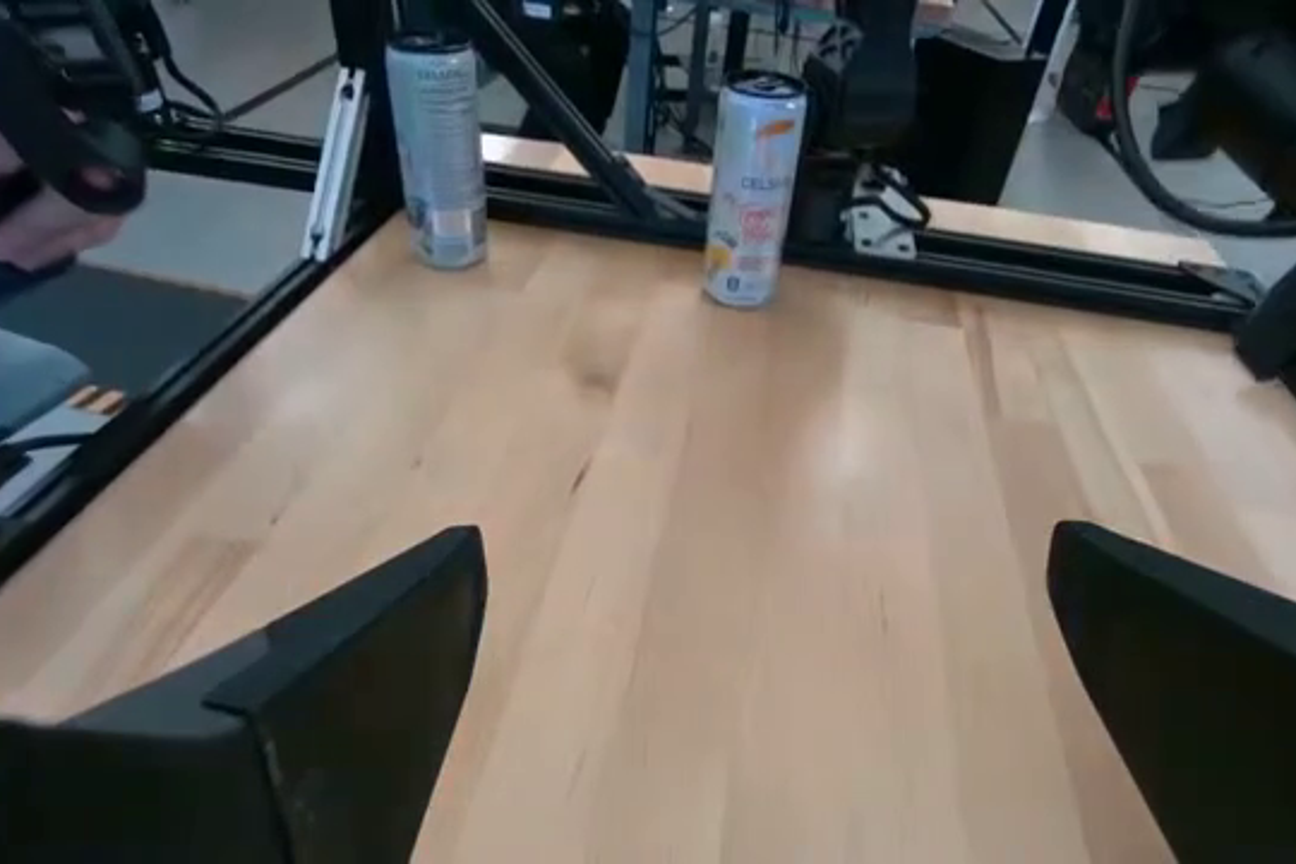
Query: Is the pale can's width under 23 mm? True or false?
Result: false
Query: How far off is the pale can from whoever took this picture? (Unit: mm) Roughly is fine.
Result: approximately 530 mm
Query: Need to know how long the pale can is before moving on. (Unit: mm) Roughly is fine.
Result: approximately 157 mm
